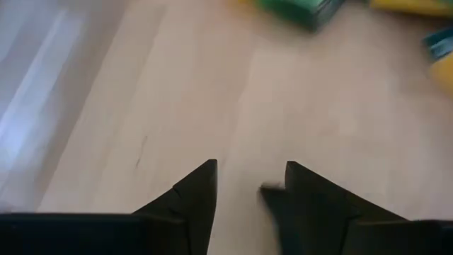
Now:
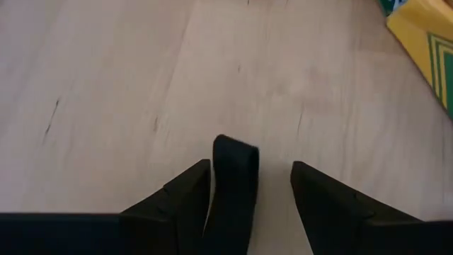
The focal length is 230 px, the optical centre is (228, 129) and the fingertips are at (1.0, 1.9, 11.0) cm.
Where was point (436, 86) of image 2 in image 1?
out of view
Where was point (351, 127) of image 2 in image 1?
[399, 163]
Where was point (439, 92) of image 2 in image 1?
out of view
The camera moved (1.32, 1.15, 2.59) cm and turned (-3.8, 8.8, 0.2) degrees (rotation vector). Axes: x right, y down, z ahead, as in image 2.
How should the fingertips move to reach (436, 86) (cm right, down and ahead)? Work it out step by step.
In image 1: out of view, so can't triangulate
Estimated depth ≈ 10.7 cm
Right of the camera = (x − centre x) × depth ÷ focal length = (436 − 228) × 10.7 ÷ 230 = 9.7 cm
Down from the camera = (y − centre y) × depth ÷ focal length = (86 − 129) × 10.7 ÷ 230 = -2.0 cm
Offset = (right, down, depth) − fingertips = (9.7, -2.0, 10.7) − (1.0, 1.9, 11.0) = (8.7, -3.9, -0.3) cm
Would closing now pinch that exact spot? no
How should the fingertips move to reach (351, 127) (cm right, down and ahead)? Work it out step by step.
In image 1: (399, 163)
Lens distortion: small
Without the rotation = (399, 163) rotated by (3.8, -8.8, -0.2) degrees = (349, 145)
Parallax in y = 145 − 127 = 18 px
Pixels from centre = 145 − 129 = 16 px
Depth = (focal length × move down − pixels from centre × move ahead) ÷ parallax = (230 × 1.15 − 16 × 2.59) ÷ 18 = (264.5 − 41.44) ÷ 18 = 223.06 ÷ 18 = 12.4 cm
Right of the camera = (x − centre x) × depth ÷ focal length = (351 − 228) × 12.4 ÷ 230 = 6.6 cm
Down from the camera = (y − centre y) × depth ÷ focal length = (127 − 129) × 12.4 ÷ 230 = -0.1 cm
Offset = (right, down, depth) − fingertips = (6.6, -0.1, 12.4) − (1.0, 1.9, 11.0) = (5.6, -2.0, 1.4) cm
Would closing now pinch that exact spot? no
